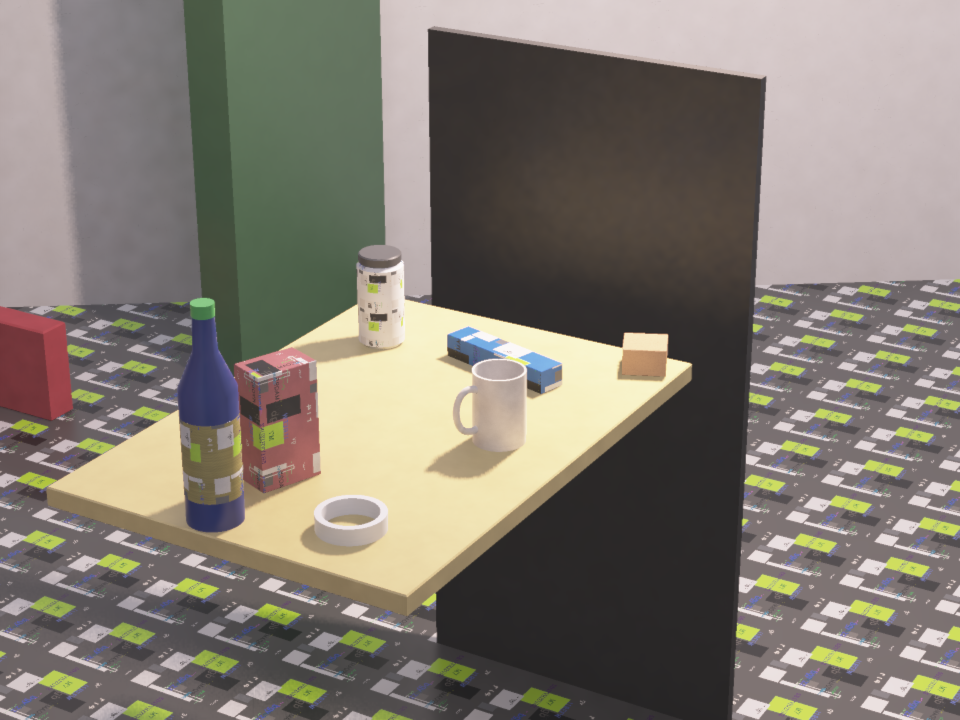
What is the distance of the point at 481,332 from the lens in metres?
3.130

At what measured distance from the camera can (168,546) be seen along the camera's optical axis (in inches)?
164.59

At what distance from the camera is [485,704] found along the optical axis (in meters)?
3.649

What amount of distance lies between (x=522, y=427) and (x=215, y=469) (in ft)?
1.529

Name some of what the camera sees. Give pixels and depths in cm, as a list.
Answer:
- box [278,419]: 270.1 cm
- bottle [210,431]: 257.2 cm

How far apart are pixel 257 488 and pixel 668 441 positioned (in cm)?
90.9

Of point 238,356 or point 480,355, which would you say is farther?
point 238,356

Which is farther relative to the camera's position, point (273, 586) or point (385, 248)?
point (273, 586)

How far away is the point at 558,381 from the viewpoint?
3.030 m

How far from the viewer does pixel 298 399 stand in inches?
106.77

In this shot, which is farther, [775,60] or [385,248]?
[775,60]

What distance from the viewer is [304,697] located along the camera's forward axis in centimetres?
367.1

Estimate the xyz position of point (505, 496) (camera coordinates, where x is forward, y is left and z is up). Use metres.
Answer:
(2.717, -0.034, -0.180)

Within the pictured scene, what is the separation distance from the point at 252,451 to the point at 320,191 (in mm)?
2326

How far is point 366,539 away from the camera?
8.518 feet

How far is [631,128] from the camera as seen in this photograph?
323.8 cm

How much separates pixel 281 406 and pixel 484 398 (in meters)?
0.290

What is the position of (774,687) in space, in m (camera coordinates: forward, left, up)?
(3.695, -0.528, -0.587)
